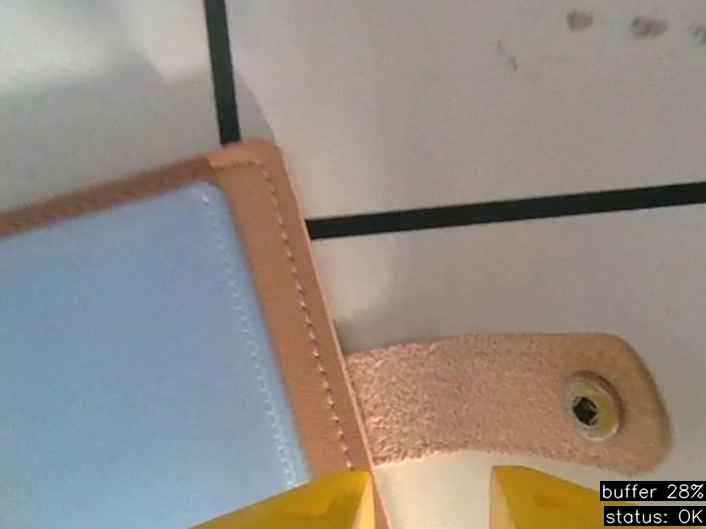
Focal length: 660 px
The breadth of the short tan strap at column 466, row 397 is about 2 cm.
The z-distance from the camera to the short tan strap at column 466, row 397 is 12 cm.
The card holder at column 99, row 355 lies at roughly 12 cm from the camera.
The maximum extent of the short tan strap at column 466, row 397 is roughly 6 cm.
